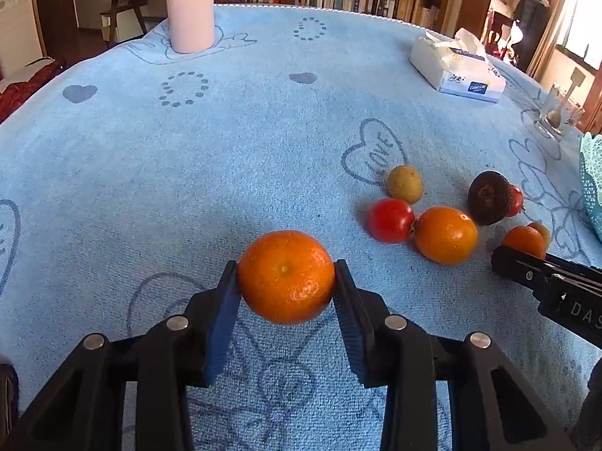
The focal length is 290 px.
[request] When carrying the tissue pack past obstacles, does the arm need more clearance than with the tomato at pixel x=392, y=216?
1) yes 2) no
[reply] 1
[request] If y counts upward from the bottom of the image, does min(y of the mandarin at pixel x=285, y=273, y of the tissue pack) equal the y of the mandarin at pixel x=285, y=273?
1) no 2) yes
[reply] 2
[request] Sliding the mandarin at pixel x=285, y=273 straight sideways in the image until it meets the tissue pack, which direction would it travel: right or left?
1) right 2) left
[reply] 1
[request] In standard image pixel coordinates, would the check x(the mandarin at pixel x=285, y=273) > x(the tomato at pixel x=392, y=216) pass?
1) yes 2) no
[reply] 2
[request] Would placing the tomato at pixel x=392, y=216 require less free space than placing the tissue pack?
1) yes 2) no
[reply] 1
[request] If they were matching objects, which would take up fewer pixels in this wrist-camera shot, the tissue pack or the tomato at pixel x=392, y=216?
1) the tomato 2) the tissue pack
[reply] 2
